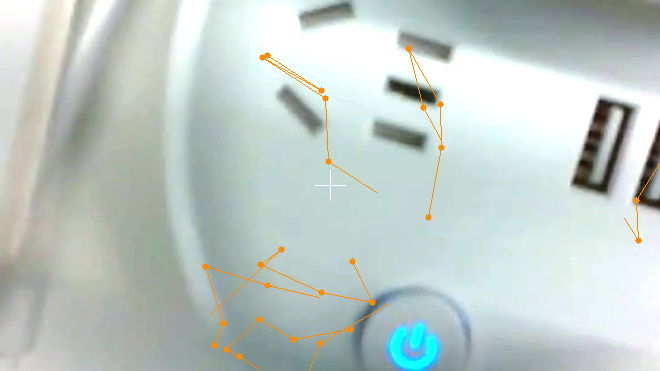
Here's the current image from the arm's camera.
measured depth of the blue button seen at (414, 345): 162 mm
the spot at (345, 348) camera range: 165 mm
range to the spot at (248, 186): 163 mm
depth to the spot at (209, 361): 193 mm
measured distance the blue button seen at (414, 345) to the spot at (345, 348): 11 mm
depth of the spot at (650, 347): 159 mm
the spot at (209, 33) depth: 161 mm
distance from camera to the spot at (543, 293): 160 mm
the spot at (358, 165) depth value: 160 mm
